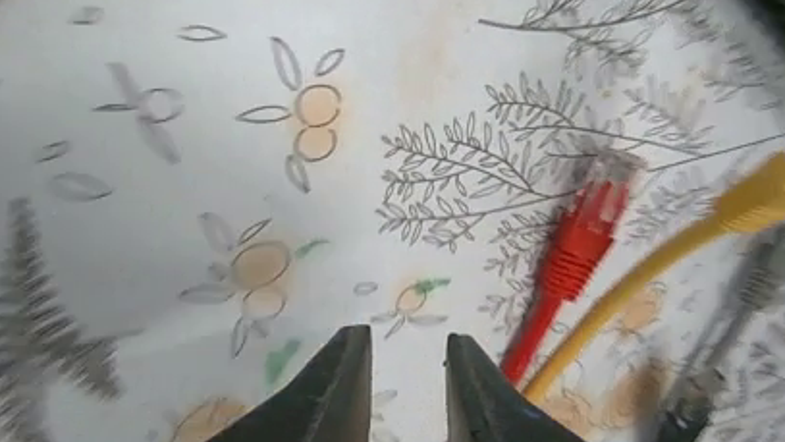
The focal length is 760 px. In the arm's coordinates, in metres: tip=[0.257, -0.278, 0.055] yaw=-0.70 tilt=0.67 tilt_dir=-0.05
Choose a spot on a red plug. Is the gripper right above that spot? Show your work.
Red plug: at (583, 228)
Spot straight below the gripper: (328, 276)
Offset right in the picture ≈ 0.069 m
Offset up in the picture ≈ -0.001 m
Picture right, in the arm's axes = (cos(yaw), sin(yaw)) = (cos(-0.70), sin(-0.70)) = (0.765, -0.644)
Picture up, in the arm's axes = (-sin(yaw), cos(yaw)) = (0.644, 0.765)
Move = offset right × picture right + offset up × picture up = 0.069 × (0.765, -0.644) + (-0.001) × (0.644, 0.765) = (0.052, -0.045) m
Goal = tip + move = (0.257, -0.278) + (0.052, -0.045) = (0.309, -0.323) m
Distance to move = √(0.052² + (-0.045)²) = 0.069 m
Lined up (within 0.02 m)? 0.069 ≥ 0.02, so no
